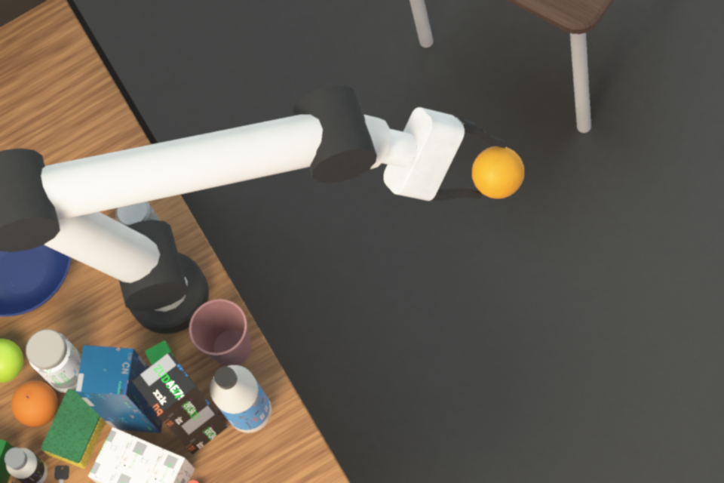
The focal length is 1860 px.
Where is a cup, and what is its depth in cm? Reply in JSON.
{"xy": [221, 332], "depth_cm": 279.0}
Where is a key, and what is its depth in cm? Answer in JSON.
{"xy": [62, 472], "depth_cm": 275.0}
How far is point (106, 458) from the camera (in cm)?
268.2
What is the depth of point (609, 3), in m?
3.318
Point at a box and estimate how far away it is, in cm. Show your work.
Location: (179, 403)
Endpoints: (161, 418), (198, 389)
Size in the image = √((198 - 161)² + (418 - 389)²) = 47 px
Physical size ≈ 6.5 cm
Depth = focal length · physical size / size in the image = 1860 · 6.5 / 47 = 257.2 cm
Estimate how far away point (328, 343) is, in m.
3.639
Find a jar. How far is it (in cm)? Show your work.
Location: (54, 358)
Endpoints: (41, 374), (72, 344)
Size in the image = √((72 - 41)² + (374 - 344)²) = 43 px
Physical size ≈ 6.2 cm
Depth = focal length · physical size / size in the image = 1860 · 6.2 / 43 = 268.2 cm
